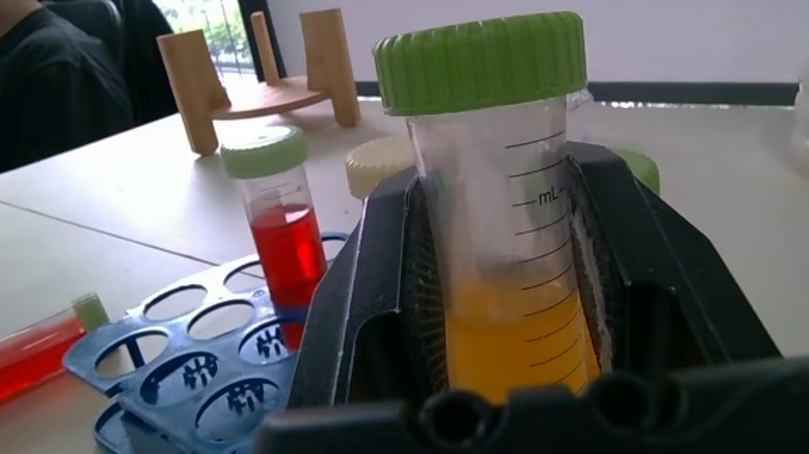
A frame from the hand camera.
estimated depth of the green cap located at (516,59):
0.079 m
object width the green cap located at (516,59):
0.013 m
the green cap located at (516,59) real-world length:
0.032 m
